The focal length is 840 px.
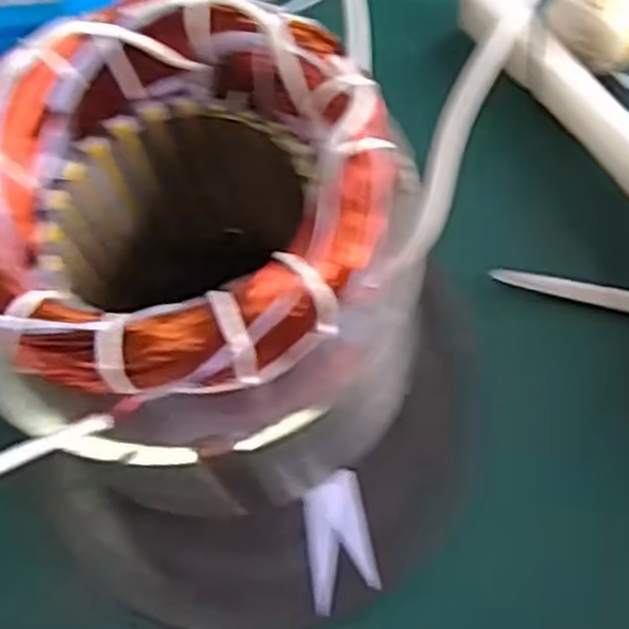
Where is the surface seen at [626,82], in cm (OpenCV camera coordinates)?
(17.1, -12.6, 43.8)

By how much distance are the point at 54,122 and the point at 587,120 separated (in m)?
0.257

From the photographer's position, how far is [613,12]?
40.3 cm

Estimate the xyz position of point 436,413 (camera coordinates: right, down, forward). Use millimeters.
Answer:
(56, 43, 393)

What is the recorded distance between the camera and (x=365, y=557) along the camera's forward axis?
1.169 feet

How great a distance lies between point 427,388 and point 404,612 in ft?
0.305

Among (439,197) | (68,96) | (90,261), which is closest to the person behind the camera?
(439,197)

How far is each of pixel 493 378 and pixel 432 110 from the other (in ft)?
0.586

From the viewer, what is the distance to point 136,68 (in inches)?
10.70

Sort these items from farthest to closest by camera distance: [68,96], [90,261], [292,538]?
[292,538] → [90,261] → [68,96]

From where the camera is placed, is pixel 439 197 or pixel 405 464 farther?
pixel 405 464

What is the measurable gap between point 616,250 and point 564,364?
8.0 cm

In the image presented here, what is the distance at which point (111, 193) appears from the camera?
30.5cm

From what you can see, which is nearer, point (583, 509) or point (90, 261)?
point (90, 261)

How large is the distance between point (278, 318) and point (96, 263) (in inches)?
4.65

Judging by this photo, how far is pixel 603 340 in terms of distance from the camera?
1.270 ft

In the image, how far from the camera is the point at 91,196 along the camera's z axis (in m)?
0.297

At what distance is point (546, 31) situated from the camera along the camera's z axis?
41.3 cm

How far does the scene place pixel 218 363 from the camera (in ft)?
0.725

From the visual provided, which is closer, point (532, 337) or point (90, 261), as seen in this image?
point (90, 261)

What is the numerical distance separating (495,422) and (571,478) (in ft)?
0.133

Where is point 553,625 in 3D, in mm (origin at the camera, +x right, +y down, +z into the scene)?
(102, 128, 380)

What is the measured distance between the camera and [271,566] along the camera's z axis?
0.355m
